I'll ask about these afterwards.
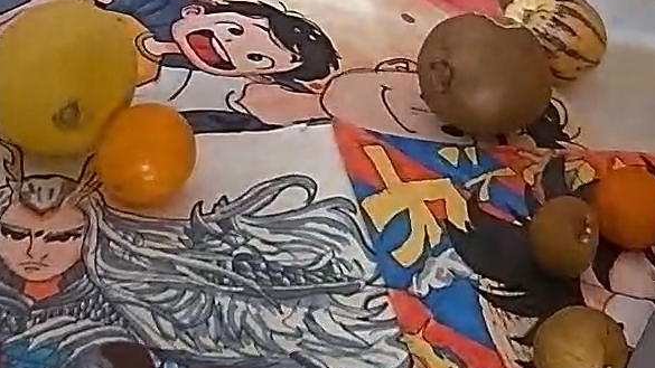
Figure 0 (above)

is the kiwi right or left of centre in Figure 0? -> right
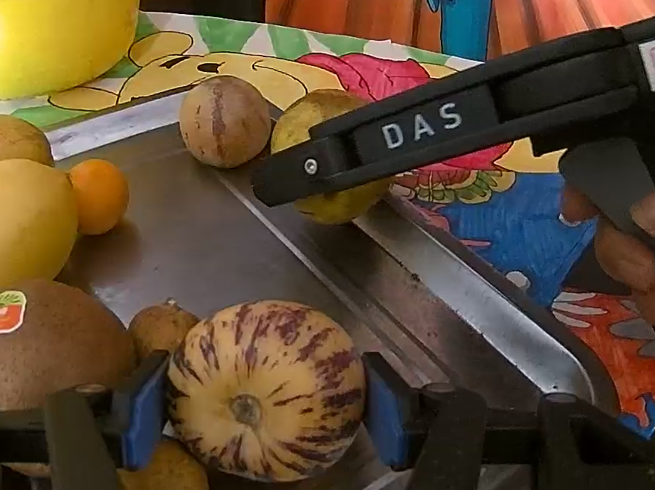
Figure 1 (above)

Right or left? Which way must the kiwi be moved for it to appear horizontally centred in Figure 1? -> right
